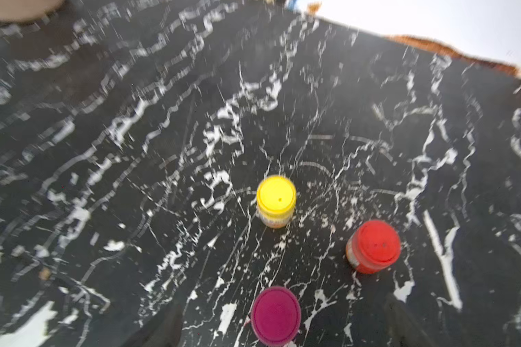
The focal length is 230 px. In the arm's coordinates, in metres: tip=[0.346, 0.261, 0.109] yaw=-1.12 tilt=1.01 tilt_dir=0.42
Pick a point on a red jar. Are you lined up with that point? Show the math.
Red jar: at (372, 246)
Going straight down, the gripper lands at: (283, 320)
Error right in the image ≈ 0.067 m
Error up in the image ≈ 0.046 m
Image right, in the arm's axes = (cos(yaw), sin(yaw)) = (cos(-1.12), sin(-1.12)) = (0.436, -0.900)
Image up, in the arm's axes = (-sin(yaw), cos(yaw)) = (0.900, 0.436)
Move = error right × image right + error up × image up = 0.067 × (0.436, -0.900) + 0.046 × (0.900, 0.436) = (0.071, -0.040) m
Target = tip + move = (0.346, 0.261) + (0.071, -0.040) = (0.417, 0.221) m
Distance to move = √(0.071² + (-0.040)²) = 0.081 m
Lined up (within 0.02 m)? 0.081 ≥ 0.02, so no
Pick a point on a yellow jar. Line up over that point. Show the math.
Yellow jar: at (275, 201)
Going straight down, the gripper lands at: (283, 320)
Error right in the image ≈ -0.008 m
Error up in the image ≈ 0.078 m
Image right, in the arm's axes = (cos(yaw), sin(yaw)) = (cos(-1.12), sin(-1.12)) = (0.436, -0.900)
Image up, in the arm's axes = (-sin(yaw), cos(yaw)) = (0.900, 0.436)
Move = error right × image right + error up × image up = -0.008 × (0.436, -0.900) + 0.078 × (0.900, 0.436) = (0.067, 0.041) m
Target = tip + move = (0.346, 0.261) + (0.067, 0.041) = (0.413, 0.302) m
Distance to move = √(0.067² + 0.041²) = 0.079 m
Lined up before moving (within 0.02 m)? 0.079 ≥ 0.02, so no
